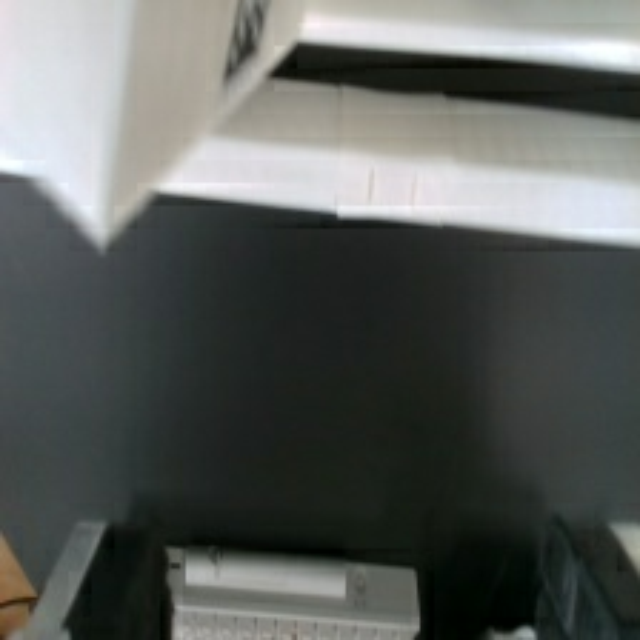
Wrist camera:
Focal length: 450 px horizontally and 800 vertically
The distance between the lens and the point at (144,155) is 0.076 m.
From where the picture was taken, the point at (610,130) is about 0.222 m away.
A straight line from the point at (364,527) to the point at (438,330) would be 0.160 m long.
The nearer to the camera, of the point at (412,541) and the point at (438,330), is the point at (438,330).
